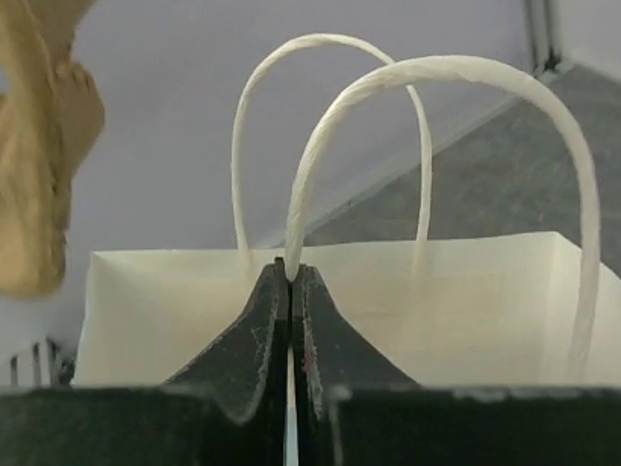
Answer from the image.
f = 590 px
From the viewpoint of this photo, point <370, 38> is 26.0 in away.
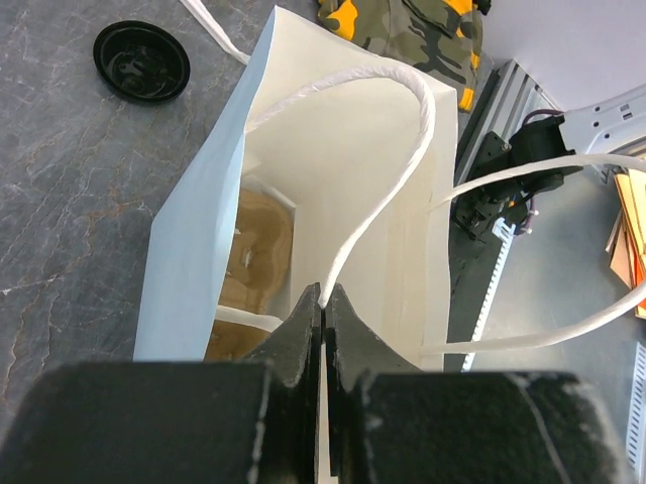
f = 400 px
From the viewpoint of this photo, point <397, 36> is 22.5 in away.
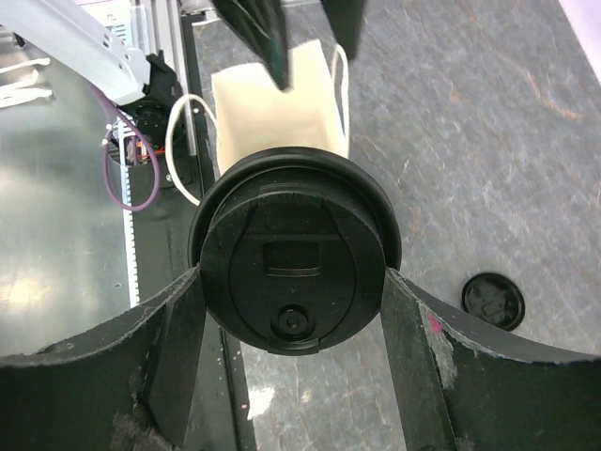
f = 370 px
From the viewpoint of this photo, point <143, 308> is 4.0 in away.
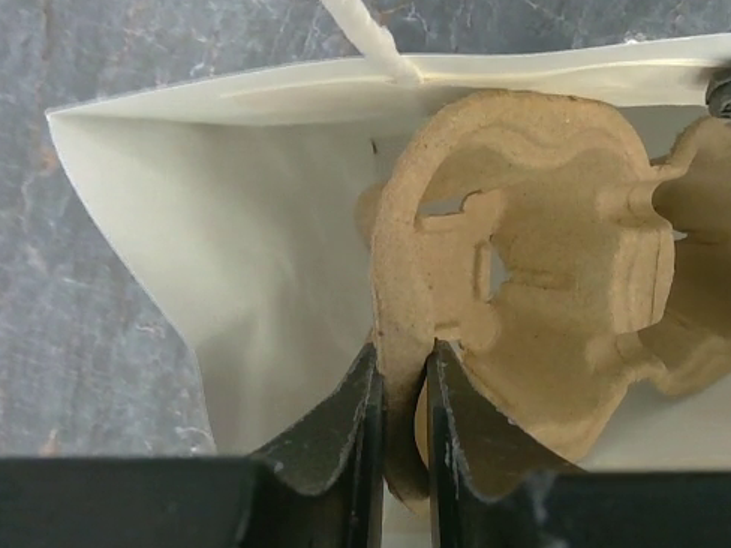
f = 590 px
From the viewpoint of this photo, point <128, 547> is 1.3 in away.
